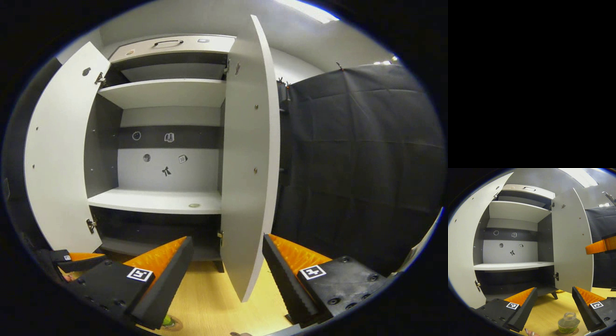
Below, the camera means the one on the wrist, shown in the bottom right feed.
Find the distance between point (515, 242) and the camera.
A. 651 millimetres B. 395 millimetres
A
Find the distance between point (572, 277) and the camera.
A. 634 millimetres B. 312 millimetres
B
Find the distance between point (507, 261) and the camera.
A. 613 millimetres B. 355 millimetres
A
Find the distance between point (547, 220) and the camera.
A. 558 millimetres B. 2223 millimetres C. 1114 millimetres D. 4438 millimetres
A
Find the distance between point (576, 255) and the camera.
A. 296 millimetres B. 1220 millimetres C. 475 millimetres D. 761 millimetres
A
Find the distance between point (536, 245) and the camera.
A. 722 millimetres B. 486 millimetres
A
